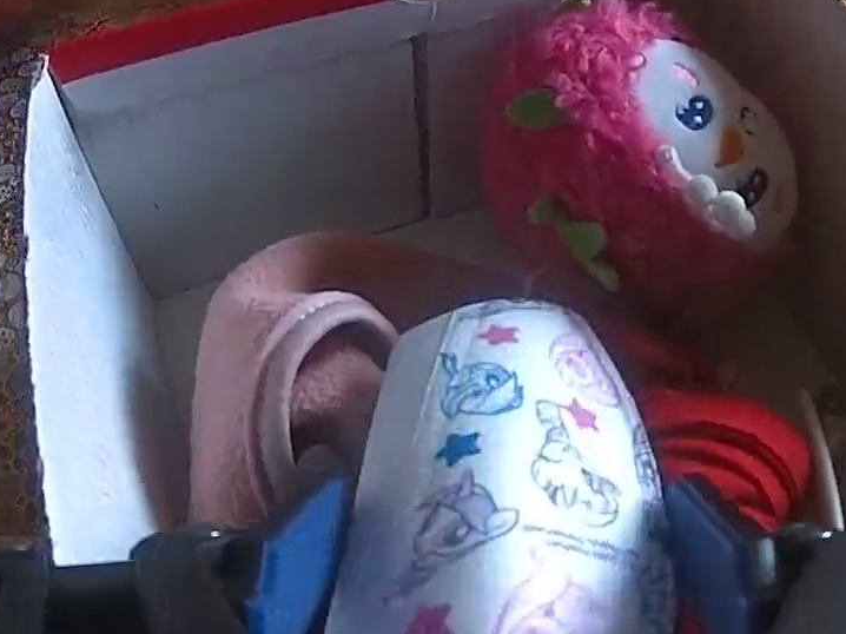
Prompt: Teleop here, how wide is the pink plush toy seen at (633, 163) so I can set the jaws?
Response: 8.7 cm

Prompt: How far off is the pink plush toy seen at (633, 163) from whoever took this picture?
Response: 20.8 cm

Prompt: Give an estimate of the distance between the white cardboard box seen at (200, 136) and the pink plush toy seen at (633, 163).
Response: 12.1 cm

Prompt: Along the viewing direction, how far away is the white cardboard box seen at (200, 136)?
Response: 23.5 cm

